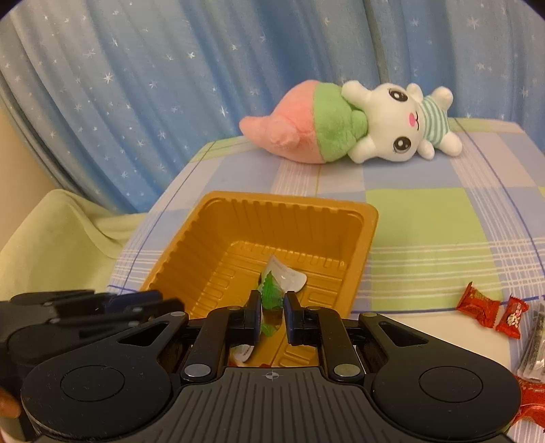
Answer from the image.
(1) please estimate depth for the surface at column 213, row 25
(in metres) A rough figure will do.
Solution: 0.42m
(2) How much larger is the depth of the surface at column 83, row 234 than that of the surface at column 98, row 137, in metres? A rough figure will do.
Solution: 0.18m
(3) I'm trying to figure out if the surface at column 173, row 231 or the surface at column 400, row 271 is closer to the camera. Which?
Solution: The surface at column 400, row 271
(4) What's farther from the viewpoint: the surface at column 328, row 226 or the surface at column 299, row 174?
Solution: The surface at column 299, row 174
